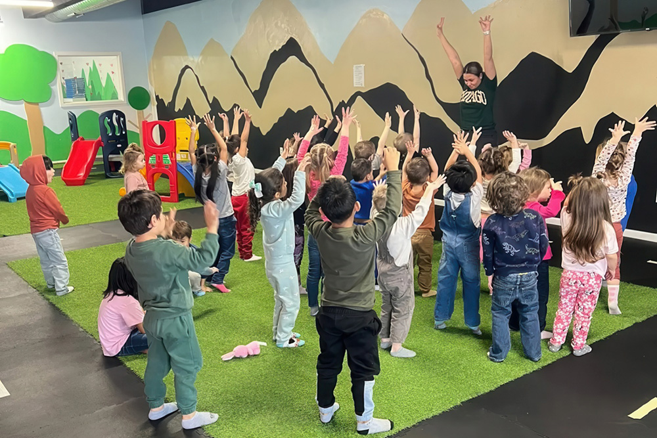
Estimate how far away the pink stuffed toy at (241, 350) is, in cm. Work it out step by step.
Edge pixels: (221, 356), (266, 345)
Real span ≈ 30.8 cm
Span in the image = √((266 - 221)² + (356 - 345)²) = 46 px
Focal length ≈ 570 px
Depth = focal length · real span / span in the image = 570 · 30.8 / 46 = 381.7 cm
